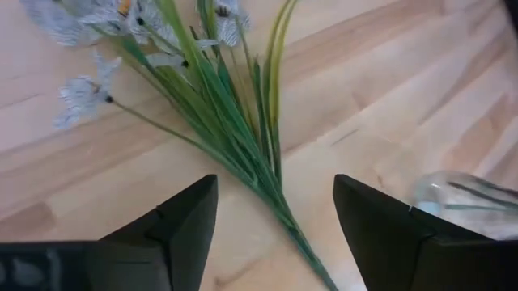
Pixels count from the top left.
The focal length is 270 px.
In the camera picture, the jaws need to travel toward the bloom at (85, 91) by going up.
The lateral move that lines the hand up with the bloom at (85, 91) is 9.7 cm left.
Along where the gripper points, the separation between its tips and the bloom at (85, 91) is 3.7 cm.
